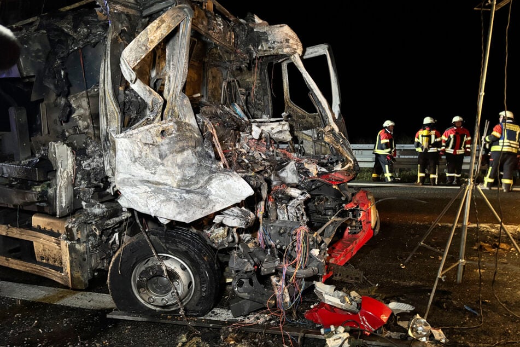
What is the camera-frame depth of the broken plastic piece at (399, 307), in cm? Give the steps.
Opposite edges: (388, 307), (414, 307)
Actual size across the view ≈ 23.5 cm
Apparent size = 414 - 388 = 26 px
Focal length ≈ 360 px
Distance = focal length × actual size / apparent size = 360 × 23.5 / 26 = 325.4 cm
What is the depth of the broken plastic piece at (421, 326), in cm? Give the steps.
Opposite edges: (409, 323), (431, 333)
Actual size across the view ≈ 19.3 cm
Apparent size = √((431 - 409)² + (333 - 323)²) = 24 px
Distance = focal length × actual size / apparent size = 360 × 19.3 / 24 = 289.5 cm
